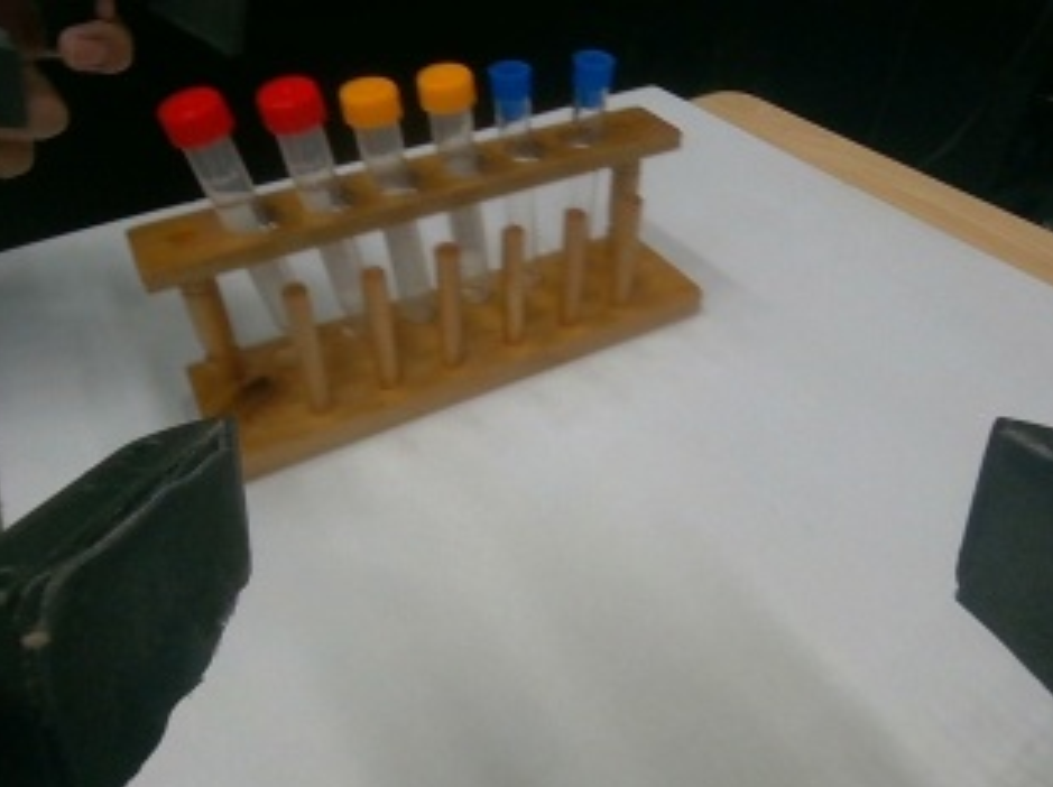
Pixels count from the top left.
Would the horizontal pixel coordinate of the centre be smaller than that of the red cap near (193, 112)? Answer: no
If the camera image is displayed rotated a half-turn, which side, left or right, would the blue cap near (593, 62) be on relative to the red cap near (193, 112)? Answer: left
